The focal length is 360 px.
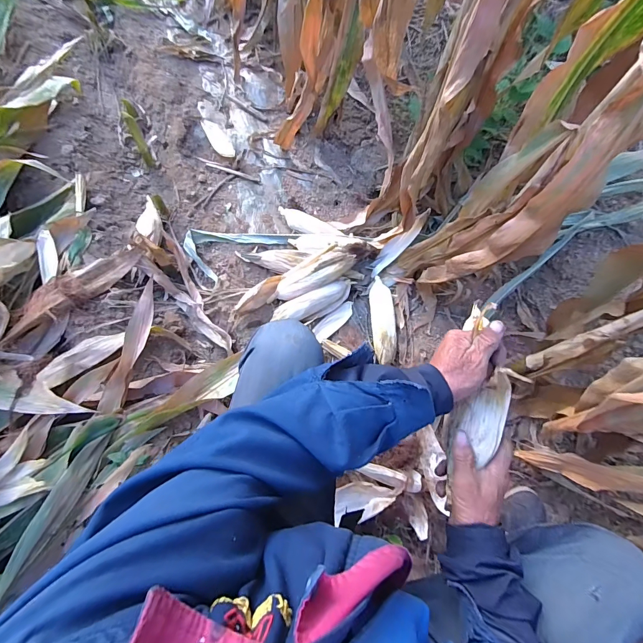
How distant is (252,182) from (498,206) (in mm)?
826

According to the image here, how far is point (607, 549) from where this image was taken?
1.528 ft

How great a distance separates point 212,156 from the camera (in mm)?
1286

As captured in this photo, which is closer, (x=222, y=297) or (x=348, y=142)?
(x=222, y=297)

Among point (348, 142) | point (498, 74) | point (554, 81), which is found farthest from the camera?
point (348, 142)

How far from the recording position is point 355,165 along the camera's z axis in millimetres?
1264

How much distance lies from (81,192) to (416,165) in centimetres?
96.1

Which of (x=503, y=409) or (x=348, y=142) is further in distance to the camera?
(x=348, y=142)

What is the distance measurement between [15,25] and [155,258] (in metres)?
1.31

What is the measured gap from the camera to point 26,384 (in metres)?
0.78

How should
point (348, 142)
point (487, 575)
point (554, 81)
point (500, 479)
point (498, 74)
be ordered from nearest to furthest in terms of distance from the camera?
point (487, 575) → point (500, 479) → point (554, 81) → point (498, 74) → point (348, 142)

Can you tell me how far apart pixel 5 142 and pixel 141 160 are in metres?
0.38

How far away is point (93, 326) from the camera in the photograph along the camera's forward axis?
914 millimetres

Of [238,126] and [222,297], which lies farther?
[238,126]

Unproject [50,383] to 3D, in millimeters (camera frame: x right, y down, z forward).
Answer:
(-610, 135, 792)

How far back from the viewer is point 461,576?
0.42 m

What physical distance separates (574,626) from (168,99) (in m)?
1.71

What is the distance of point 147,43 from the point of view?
142.9 centimetres

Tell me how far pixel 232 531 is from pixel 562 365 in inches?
27.11

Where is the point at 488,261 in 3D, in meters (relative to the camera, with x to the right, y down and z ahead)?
(0.344, -0.127, 0.741)

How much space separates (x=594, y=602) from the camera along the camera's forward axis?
437 millimetres

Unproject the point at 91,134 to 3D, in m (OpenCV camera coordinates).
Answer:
(-0.811, -0.664, 1.201)

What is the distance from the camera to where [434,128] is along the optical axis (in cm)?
68.1
